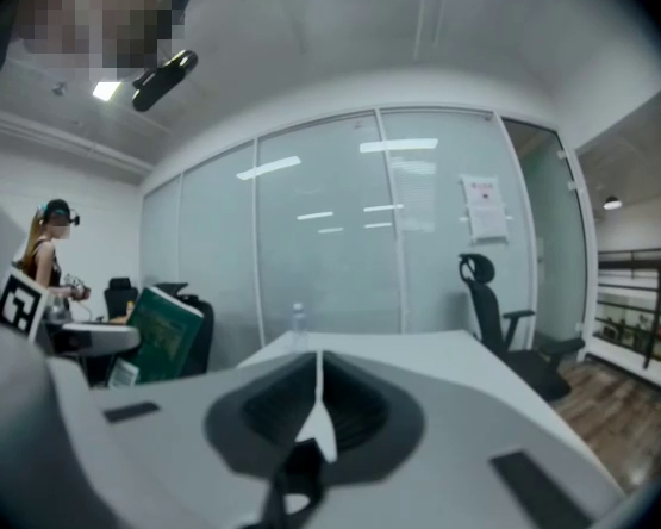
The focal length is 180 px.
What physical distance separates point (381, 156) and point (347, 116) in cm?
50.1

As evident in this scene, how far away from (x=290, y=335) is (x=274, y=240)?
74.1 centimetres

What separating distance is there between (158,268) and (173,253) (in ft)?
1.354

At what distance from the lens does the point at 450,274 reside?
1.084 m

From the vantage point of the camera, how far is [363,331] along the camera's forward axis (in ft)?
3.919

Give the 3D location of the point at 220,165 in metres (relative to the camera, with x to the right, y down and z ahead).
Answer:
(-1.112, -1.032, 1.509)

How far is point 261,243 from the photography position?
1378 millimetres

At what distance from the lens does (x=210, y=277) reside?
1.501 meters

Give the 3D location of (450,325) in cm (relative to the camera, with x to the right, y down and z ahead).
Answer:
(83.0, 41.7, 107.4)

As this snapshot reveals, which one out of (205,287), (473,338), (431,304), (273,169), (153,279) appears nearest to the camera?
(473,338)

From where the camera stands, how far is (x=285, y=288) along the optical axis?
1.325 metres

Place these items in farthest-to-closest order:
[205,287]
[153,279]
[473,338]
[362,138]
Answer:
[153,279] > [205,287] > [362,138] > [473,338]

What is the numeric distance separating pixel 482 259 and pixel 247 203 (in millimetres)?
1680

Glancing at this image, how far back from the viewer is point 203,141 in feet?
5.312

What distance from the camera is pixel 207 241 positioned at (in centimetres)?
151.4

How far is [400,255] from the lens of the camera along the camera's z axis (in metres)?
1.147

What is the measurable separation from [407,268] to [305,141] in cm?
128.8

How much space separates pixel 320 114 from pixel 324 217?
929mm

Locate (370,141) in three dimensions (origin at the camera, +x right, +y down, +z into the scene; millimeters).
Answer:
(318, -940, 1201)

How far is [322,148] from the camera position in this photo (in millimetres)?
1281

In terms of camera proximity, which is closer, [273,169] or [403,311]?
[403,311]

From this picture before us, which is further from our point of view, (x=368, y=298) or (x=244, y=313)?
(x=244, y=313)
